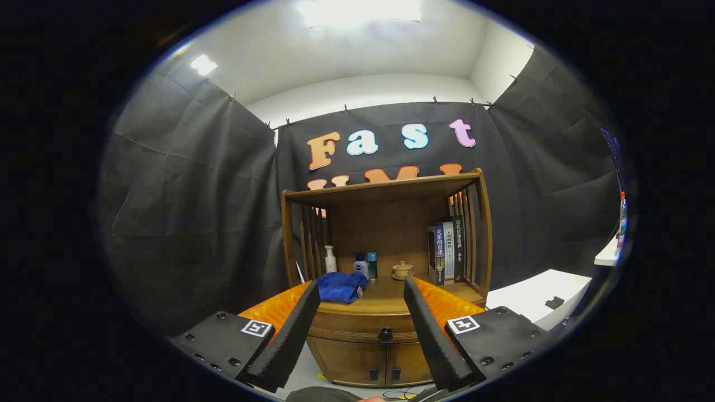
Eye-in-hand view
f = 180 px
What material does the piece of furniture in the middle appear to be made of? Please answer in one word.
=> Wood
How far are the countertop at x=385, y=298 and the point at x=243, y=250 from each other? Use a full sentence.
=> distance from the countertop at x=385, y=298 to the point at x=243, y=250 is roughly 88 centimetres
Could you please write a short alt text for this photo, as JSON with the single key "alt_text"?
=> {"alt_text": "Wide-angle view past two gripper fingers of a wooden cabinet holding books, bottles and a blue cloth, with colourful letters on a dark curtain behind it."}
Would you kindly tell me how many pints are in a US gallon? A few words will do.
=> Eight US pints
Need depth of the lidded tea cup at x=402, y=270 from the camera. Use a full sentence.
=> Relative to the camera, the lidded tea cup at x=402, y=270 sits at a depth of 69 centimetres.
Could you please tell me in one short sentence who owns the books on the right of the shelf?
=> I can't tell from the photo who owns the books.
